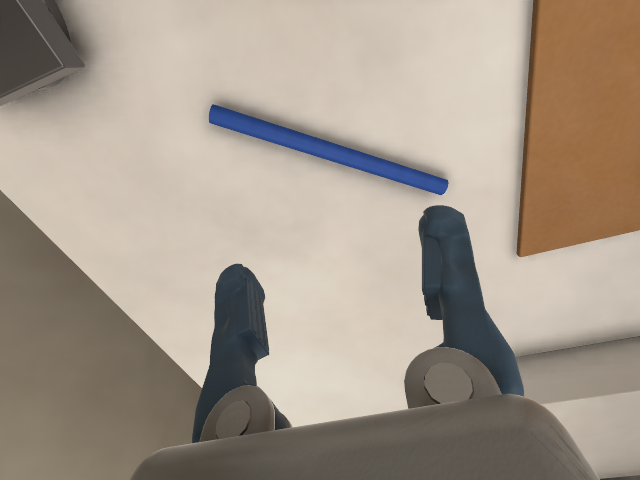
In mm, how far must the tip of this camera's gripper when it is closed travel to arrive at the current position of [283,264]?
215

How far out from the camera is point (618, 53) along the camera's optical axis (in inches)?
8.20

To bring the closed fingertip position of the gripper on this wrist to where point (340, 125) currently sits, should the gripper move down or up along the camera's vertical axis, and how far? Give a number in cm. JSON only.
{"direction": "up", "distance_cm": 10.8}

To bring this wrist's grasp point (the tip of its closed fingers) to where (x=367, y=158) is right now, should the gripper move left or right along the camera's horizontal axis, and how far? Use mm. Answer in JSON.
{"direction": "right", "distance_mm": 36}

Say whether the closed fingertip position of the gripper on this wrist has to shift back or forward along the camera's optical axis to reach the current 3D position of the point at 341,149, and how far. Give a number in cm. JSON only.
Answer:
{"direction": "forward", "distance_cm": 12.2}

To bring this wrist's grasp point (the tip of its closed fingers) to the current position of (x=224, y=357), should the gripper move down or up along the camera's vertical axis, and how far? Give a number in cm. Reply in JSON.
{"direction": "down", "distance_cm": 3.0}

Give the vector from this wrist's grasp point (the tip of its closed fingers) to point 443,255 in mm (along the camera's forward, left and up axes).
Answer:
(-34, -33, 2)

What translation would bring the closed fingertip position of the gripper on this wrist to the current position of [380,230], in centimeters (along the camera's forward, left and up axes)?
(18.1, -6.0, 1.7)

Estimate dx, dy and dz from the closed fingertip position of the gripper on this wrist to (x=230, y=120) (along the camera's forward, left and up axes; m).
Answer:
(0.107, 0.081, 0.106)

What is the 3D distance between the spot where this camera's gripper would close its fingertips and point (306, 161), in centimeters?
16.4

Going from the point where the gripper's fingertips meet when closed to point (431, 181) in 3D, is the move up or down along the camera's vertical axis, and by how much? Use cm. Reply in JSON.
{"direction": "up", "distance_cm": 6.1}

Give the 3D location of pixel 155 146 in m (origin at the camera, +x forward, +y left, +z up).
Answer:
(0.257, 0.152, 0.087)

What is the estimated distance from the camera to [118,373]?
1107 millimetres

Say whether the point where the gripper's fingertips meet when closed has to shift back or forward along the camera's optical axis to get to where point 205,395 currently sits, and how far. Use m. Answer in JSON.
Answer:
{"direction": "back", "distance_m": 0.045}

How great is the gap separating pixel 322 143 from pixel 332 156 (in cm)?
1.4

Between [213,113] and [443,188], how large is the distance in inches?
8.39

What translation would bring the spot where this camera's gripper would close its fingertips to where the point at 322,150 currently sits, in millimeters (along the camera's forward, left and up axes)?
(120, 4, 85)

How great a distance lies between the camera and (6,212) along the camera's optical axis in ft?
2.939

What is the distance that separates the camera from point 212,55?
0.218 metres
